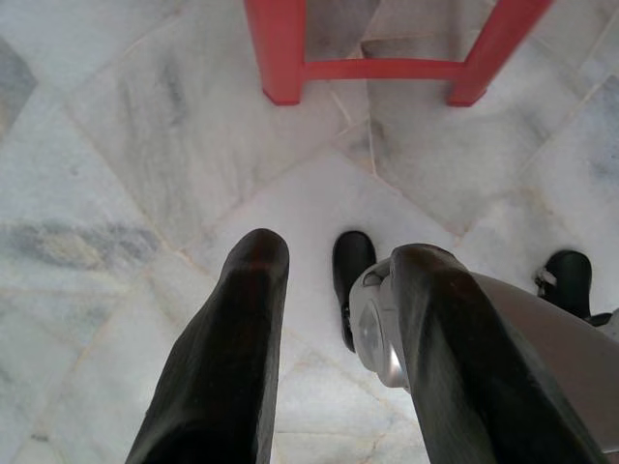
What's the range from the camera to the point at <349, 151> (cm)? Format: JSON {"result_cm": 63.4}
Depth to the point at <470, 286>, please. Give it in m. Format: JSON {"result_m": 0.074}
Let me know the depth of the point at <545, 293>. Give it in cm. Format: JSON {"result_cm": 63.2}
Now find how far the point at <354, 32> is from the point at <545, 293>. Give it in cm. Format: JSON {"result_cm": 52.1}
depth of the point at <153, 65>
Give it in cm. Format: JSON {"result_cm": 64.2}
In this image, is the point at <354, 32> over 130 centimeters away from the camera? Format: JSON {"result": false}
